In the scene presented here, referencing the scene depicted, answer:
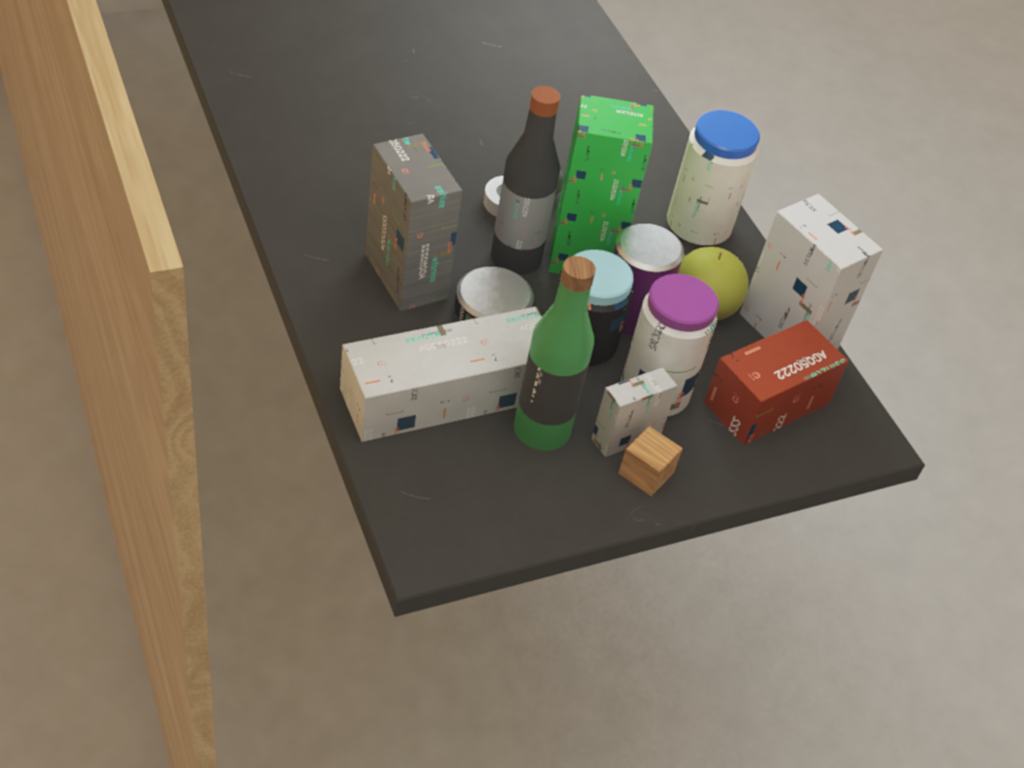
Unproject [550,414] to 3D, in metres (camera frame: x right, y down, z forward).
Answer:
(0.038, 0.030, 1.351)

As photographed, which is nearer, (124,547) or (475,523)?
(475,523)

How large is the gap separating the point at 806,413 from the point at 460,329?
15.30 inches

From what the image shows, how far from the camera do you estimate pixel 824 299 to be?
1.44 meters

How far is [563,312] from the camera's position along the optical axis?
4.155ft

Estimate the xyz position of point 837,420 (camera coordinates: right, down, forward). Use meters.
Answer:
(0.353, 0.040, 1.475)

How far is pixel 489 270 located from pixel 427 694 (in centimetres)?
69.5

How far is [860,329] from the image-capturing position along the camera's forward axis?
251.8cm

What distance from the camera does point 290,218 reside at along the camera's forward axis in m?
1.57

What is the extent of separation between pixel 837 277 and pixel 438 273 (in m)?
0.42

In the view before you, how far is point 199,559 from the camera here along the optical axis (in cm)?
107.0

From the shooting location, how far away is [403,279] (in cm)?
146.0

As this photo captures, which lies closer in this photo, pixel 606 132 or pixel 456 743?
pixel 606 132

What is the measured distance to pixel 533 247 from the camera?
153.2 centimetres

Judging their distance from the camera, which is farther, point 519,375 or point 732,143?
point 732,143

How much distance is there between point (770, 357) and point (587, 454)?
0.22 metres

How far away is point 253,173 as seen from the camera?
161.5 centimetres
